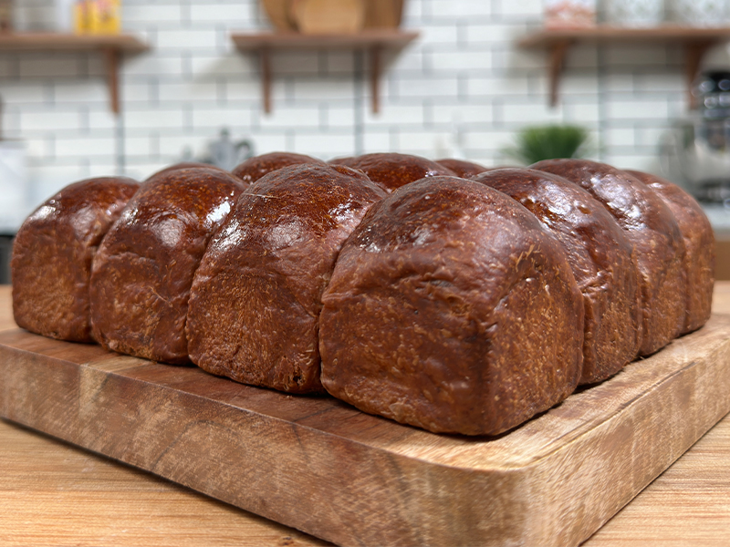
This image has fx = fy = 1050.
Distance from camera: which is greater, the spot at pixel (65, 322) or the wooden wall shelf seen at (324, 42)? The wooden wall shelf seen at (324, 42) lies farther out.
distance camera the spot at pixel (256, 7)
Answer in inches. It's roughly 138.8 inches from the lens.
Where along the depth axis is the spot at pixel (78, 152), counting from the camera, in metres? 3.600 metres.
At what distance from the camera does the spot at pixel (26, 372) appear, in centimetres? It's about 177.0 centimetres away.
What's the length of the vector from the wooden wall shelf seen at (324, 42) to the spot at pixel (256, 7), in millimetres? The distance is about 329 millimetres.
